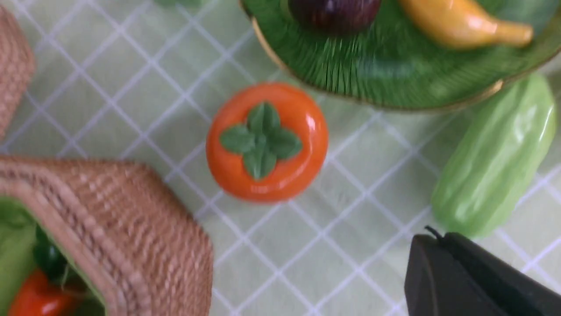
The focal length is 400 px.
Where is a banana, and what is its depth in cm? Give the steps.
Pixel: (454, 21)
Endpoints: (415, 25), (528, 25)
Apparent size = 528 - 415 = 113 px
Actual size ~ 7.5 cm
Distance = focal length * actual size / apparent size = 400 * 7.5 / 113 = 26.5 cm
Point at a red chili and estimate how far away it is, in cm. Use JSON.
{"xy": [41, 299], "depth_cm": 25.9}
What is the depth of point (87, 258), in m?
0.182
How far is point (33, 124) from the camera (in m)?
0.324
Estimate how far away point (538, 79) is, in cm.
25.1
